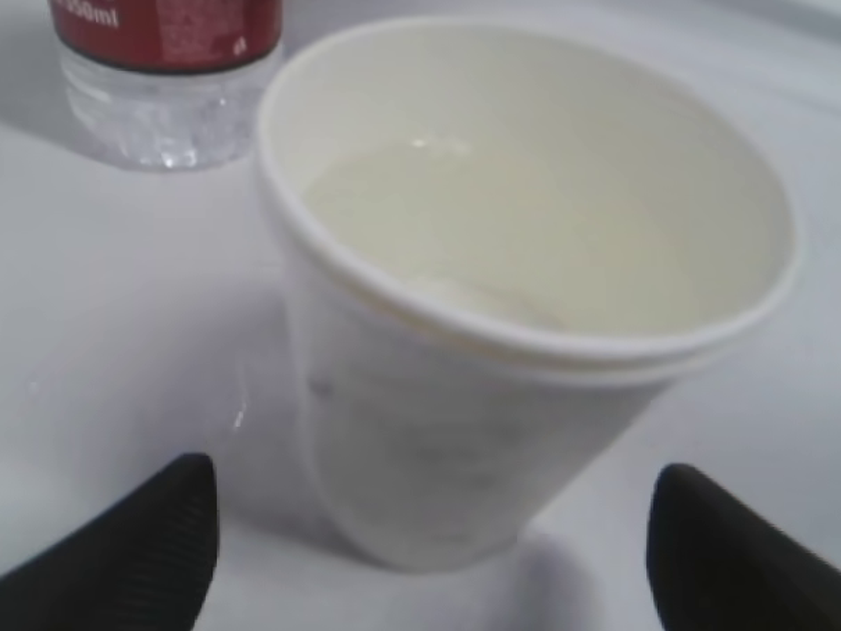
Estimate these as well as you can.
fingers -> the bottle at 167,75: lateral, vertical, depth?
left 3.0 inches / up 2.7 inches / forward 4.1 inches

